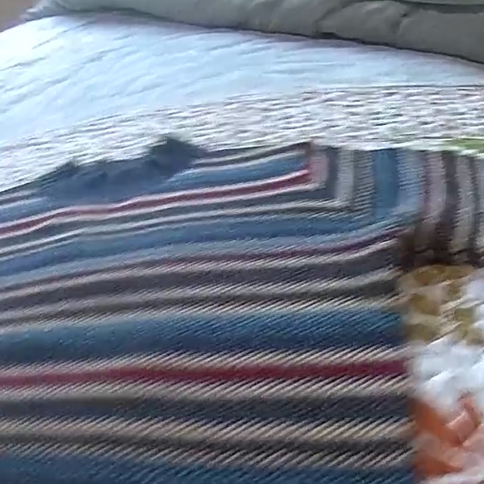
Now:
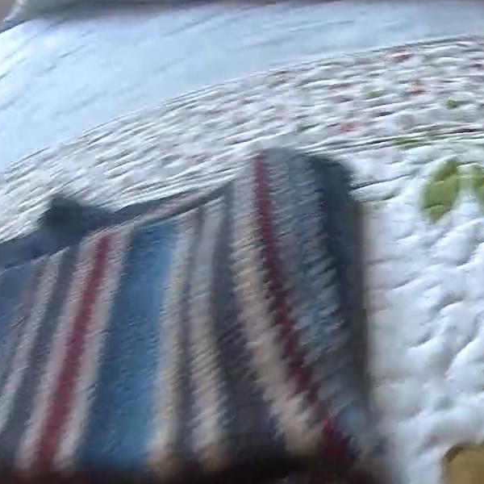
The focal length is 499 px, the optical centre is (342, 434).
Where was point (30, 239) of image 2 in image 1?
[145, 159]
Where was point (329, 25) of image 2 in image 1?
[336, 64]
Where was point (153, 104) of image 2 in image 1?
[215, 98]
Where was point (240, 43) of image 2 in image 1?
[270, 67]
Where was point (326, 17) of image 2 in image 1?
[333, 58]
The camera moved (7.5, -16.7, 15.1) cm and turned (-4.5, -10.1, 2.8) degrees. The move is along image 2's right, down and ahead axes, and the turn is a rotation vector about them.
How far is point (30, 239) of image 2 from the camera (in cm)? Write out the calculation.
Same point in image 1: (145, 159)
Lens distortion: too large to triangulate
Depth by eye ≈ 27.1 cm
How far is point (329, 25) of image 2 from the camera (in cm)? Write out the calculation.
Same point in image 1: (336, 64)
Lens distortion: too large to triangulate
Depth by eye ≈ 37.9 cm
